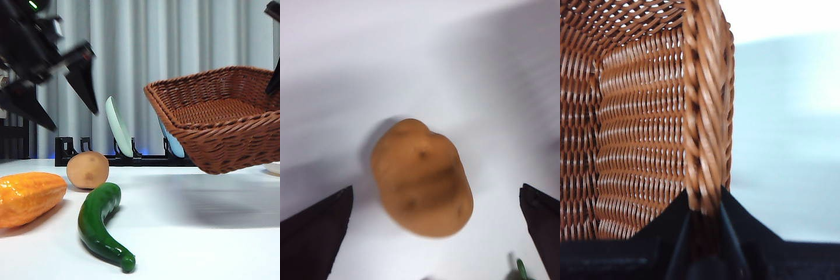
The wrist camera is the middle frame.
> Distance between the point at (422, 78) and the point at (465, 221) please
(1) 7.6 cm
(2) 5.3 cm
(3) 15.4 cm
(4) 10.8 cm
3
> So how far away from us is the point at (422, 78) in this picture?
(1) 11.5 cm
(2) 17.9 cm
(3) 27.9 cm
3
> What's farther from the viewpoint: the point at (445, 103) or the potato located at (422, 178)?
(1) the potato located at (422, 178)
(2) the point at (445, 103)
2
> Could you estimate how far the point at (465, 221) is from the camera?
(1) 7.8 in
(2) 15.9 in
1
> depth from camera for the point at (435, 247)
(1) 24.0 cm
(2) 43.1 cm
1
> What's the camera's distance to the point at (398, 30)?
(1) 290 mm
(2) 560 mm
1
